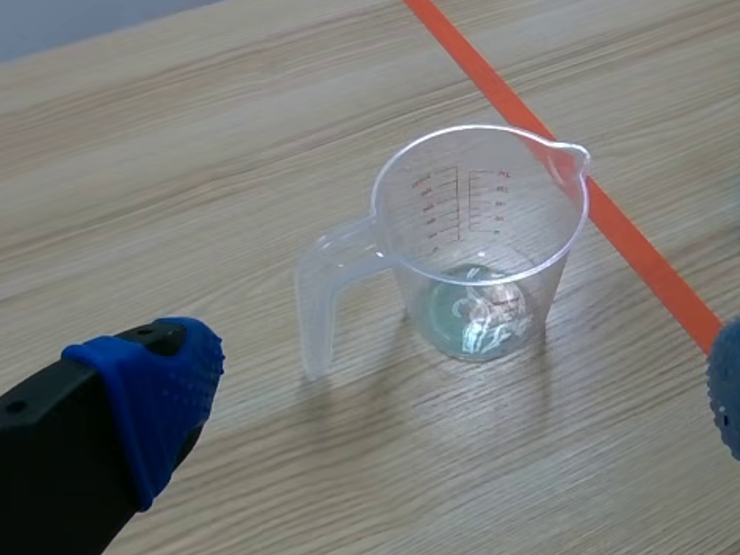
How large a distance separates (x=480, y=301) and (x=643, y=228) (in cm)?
15.0

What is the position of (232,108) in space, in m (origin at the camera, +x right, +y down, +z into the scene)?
(-0.098, -0.122, 0.463)

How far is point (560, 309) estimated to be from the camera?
0.33 m

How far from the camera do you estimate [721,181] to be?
1.216 feet

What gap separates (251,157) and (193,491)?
228 mm

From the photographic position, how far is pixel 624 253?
345mm

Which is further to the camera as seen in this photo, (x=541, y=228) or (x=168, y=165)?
(x=168, y=165)

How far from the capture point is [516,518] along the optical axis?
26.6cm

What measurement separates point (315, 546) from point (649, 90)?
1.220 ft

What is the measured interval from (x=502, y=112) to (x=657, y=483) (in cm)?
26.8

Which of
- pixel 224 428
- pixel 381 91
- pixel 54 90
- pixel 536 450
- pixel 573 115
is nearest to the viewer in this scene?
pixel 536 450

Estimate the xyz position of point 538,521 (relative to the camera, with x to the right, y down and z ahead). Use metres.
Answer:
(0.076, 0.110, 0.265)

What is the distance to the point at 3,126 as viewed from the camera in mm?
481

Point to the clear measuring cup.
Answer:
(483,251)

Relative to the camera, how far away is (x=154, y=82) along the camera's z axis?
493 millimetres

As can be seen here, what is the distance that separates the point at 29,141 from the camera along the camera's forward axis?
46.6cm

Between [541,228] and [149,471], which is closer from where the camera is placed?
[149,471]

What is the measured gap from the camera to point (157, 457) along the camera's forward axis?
0.308ft
